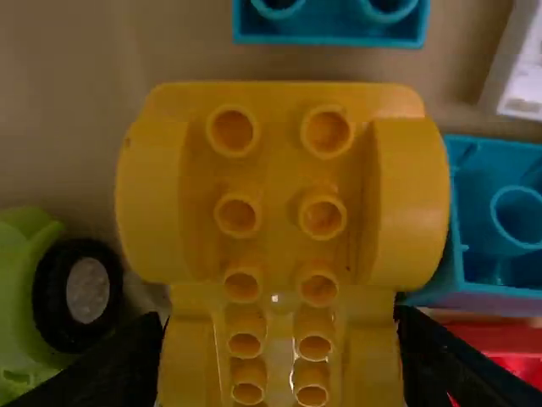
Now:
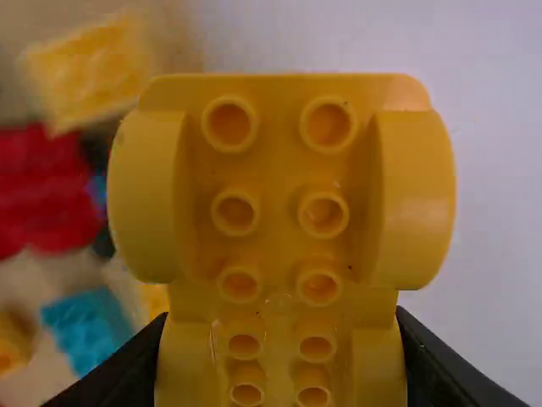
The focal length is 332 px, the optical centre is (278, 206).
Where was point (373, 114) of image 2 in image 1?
moved
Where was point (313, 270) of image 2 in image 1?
moved
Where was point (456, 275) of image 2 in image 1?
out of view
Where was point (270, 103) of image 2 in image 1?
moved
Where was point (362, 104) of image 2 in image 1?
moved
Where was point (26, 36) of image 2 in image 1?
out of view
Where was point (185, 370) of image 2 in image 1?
moved
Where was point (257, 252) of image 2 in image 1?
moved
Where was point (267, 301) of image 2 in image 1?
moved
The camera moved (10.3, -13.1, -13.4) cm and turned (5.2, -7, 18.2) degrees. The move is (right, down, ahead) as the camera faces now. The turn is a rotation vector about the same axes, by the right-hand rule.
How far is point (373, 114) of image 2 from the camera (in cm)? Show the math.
In image 1: it moved, so can't triangulate
Estimated depth ≈ 6.1 cm
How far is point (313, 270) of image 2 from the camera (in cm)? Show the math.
In image 1: it moved, so can't triangulate
Estimated depth ≈ 6.7 cm
